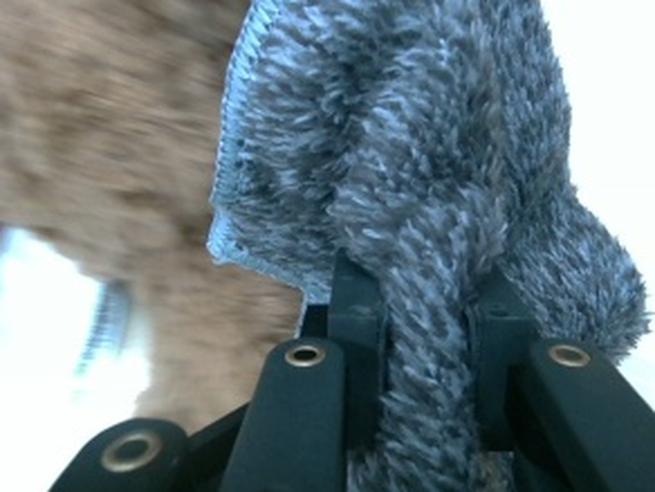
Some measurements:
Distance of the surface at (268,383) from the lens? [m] 0.067 m
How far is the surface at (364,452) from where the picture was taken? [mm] 79 mm
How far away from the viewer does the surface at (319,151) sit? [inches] 3.5 in
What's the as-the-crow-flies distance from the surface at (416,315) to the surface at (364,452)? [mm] 24 mm
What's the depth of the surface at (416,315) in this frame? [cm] 7.8 cm
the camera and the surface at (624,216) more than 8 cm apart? yes
